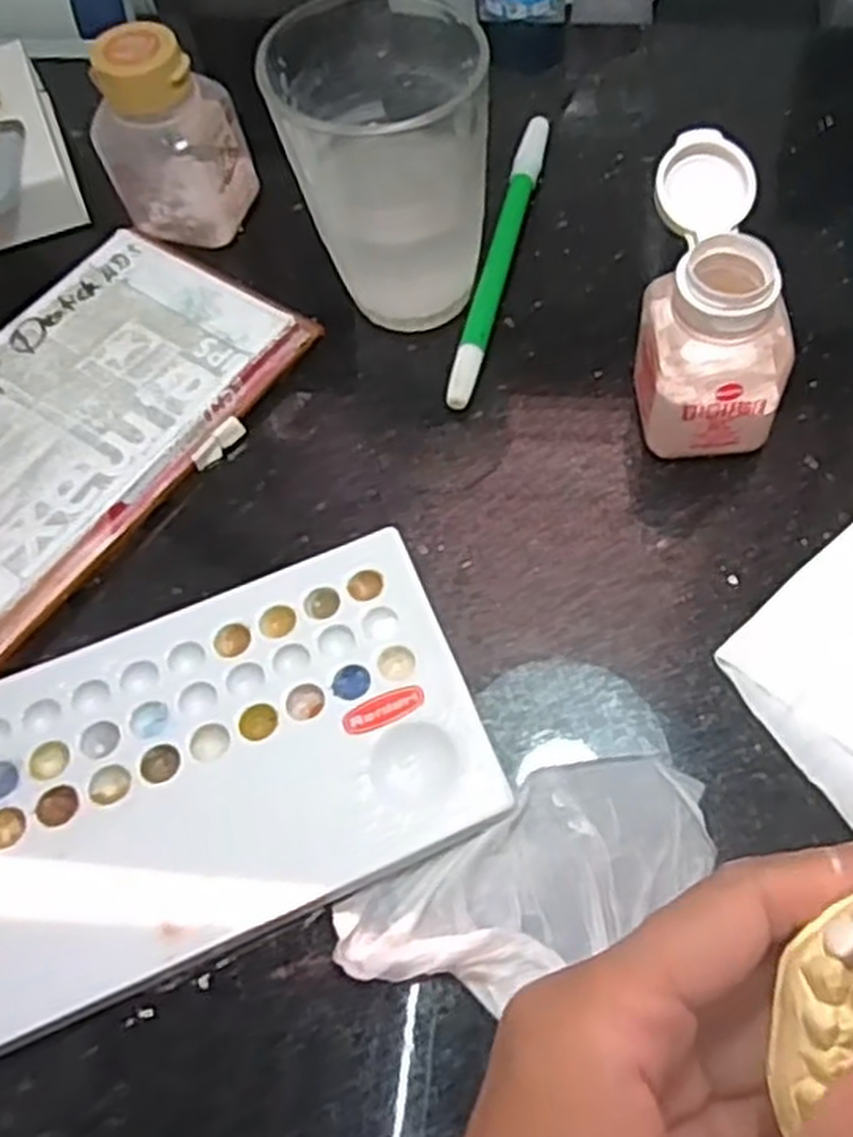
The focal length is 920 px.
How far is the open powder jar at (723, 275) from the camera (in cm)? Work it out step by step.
Edges: (715, 128), (713, 456)
Actual span across the view ≈ 10.3 cm
Span in pixels = √((715 − 713)² + (456 − 128)²) = 328 px
Depth = focal length × actual span / span in pixels = 920 × 10.3 / 328 = 28.9 cm
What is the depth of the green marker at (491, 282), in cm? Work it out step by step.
Edges: (543, 116), (452, 411)
Actual span across the view ≈ 11.7 cm
Span in pixels = √((543 − 452)² + (411 − 116)²) = 309 px
Depth = focal length × actual span / span in pixels = 920 × 11.7 / 309 = 34.8 cm
